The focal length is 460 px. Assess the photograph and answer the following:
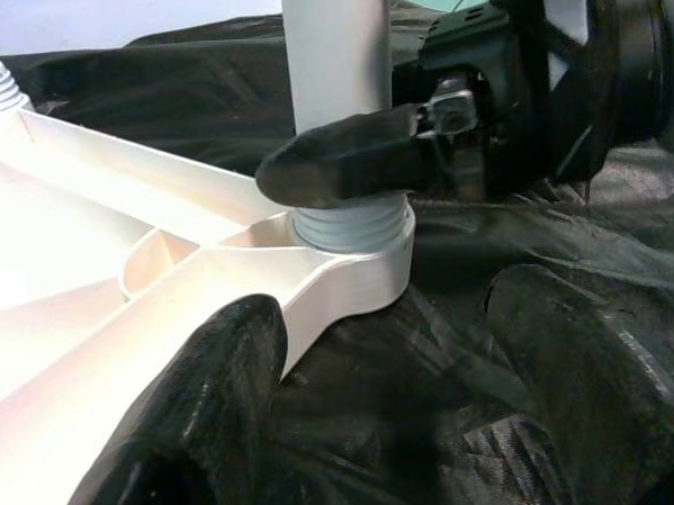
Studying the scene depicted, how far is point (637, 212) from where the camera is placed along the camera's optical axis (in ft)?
0.675

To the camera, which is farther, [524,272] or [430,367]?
[430,367]

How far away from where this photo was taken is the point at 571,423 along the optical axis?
2.75 inches

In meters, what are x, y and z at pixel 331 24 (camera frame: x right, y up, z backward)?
(-0.001, 0.063, -0.125)

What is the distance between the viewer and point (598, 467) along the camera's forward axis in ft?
0.206

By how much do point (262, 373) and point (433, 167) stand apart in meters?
0.076

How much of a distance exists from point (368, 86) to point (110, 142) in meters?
0.160

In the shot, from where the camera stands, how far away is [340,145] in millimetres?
129

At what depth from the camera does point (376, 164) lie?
0.127 metres

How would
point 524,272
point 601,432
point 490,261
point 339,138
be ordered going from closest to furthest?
1. point 601,432
2. point 524,272
3. point 339,138
4. point 490,261

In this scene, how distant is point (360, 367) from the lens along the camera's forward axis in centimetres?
15.4

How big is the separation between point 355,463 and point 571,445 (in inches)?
2.83

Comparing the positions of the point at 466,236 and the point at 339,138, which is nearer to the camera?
the point at 339,138

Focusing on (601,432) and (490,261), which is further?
(490,261)

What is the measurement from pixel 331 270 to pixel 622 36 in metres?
0.103

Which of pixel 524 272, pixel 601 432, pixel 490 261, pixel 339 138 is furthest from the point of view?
pixel 490 261

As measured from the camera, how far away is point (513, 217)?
0.695 feet

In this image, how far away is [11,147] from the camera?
276mm

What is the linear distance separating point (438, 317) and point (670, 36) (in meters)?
0.108

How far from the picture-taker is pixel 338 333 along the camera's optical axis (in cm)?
16.6

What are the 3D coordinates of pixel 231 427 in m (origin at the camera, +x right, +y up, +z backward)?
(-0.015, -0.025, -0.067)

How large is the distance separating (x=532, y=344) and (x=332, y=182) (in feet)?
0.239

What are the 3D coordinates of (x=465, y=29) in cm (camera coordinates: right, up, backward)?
(3.6, 6.3, -12.8)
